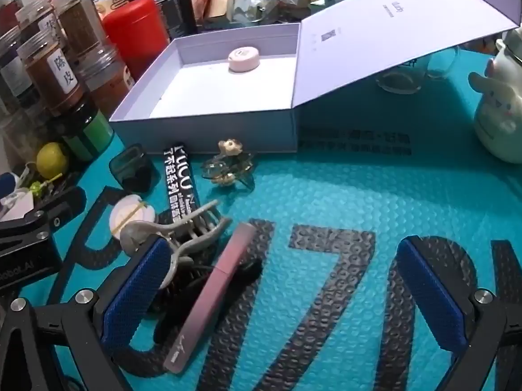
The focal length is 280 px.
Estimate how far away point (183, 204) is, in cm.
23.9
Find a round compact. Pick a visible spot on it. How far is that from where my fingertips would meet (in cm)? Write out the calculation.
Where the fingertips would meet: at (286, 231), depth ≈ 12.9 cm
Round compact: at (243, 60), depth ≈ 40.0 cm
Ahead = object depth - fingertip depth = 40.0 - 12.9 = 27.1 cm
Right of the fingertips ≈ -6.3 cm
Down from the fingertips ≈ -18.3 cm
Straight-line distance = √(ahead² + right² + down²) = √(27.1² + (-6.3)² + (-18.3)²) = 33.3 cm
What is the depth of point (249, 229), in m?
0.19
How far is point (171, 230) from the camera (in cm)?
19.0
